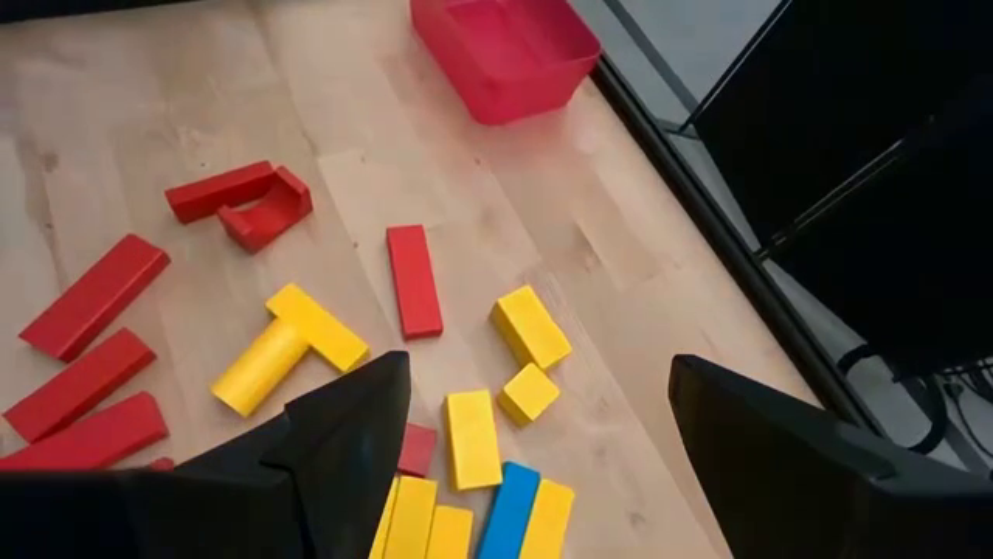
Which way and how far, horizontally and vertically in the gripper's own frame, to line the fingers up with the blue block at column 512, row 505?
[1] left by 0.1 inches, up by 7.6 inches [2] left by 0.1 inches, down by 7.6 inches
2
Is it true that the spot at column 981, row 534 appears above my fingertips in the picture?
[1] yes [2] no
2
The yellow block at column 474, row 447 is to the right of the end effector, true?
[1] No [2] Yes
1
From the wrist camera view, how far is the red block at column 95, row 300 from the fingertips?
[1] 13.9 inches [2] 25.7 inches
1
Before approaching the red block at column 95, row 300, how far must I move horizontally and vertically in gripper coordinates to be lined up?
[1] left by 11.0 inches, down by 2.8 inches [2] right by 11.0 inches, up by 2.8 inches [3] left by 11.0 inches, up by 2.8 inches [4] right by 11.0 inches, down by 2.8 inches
1
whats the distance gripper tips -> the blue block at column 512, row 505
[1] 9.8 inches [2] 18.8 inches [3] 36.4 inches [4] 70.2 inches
1
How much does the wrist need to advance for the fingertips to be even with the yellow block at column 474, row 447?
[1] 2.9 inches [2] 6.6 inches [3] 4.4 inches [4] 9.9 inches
2
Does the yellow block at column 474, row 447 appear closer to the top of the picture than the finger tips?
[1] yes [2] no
2
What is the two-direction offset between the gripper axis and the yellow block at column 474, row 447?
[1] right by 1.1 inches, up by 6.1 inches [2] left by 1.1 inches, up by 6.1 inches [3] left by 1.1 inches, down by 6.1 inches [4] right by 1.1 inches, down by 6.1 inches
3
